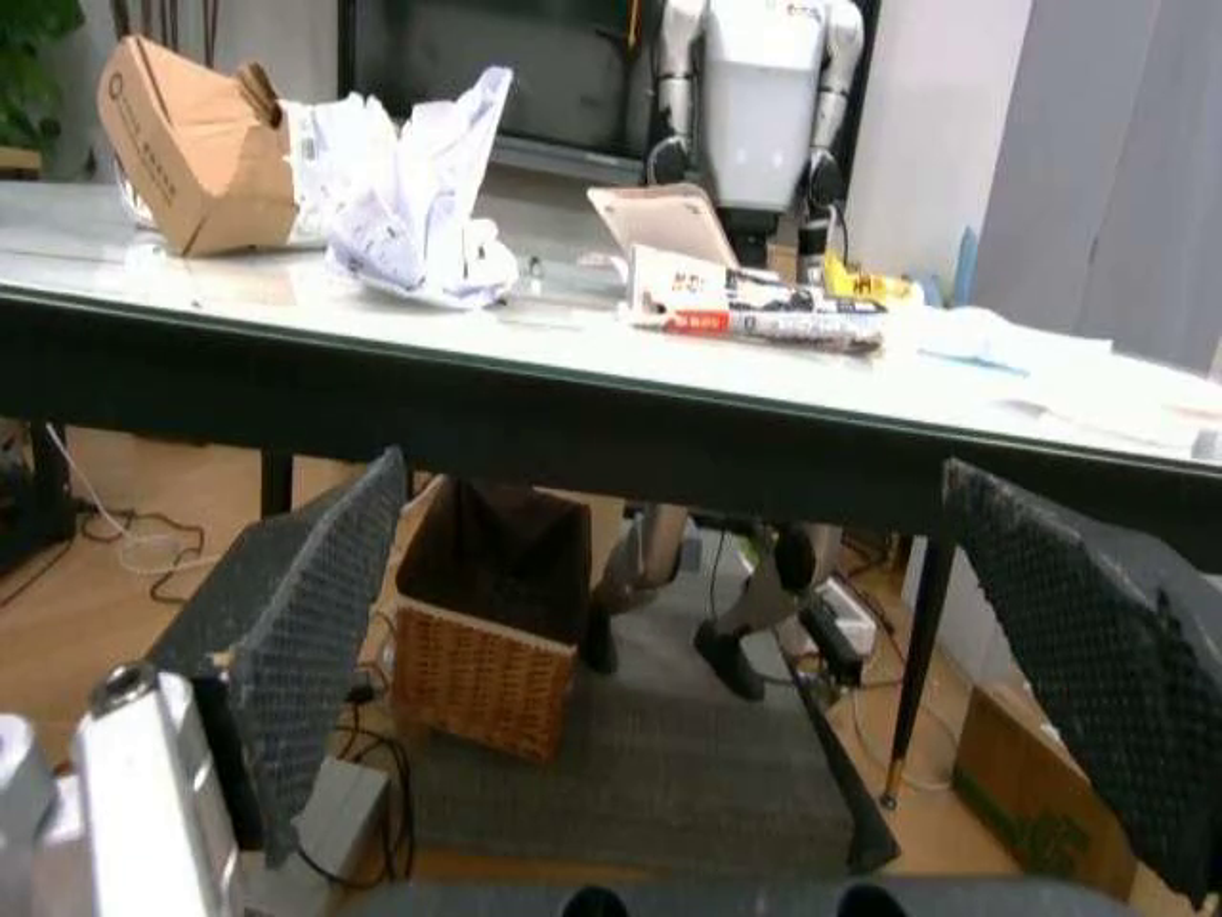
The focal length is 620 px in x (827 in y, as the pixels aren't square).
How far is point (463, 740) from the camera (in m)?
1.096
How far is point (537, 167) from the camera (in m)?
2.414
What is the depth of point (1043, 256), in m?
1.597
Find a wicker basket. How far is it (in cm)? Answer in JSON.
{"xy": [478, 679], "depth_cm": 104.7}
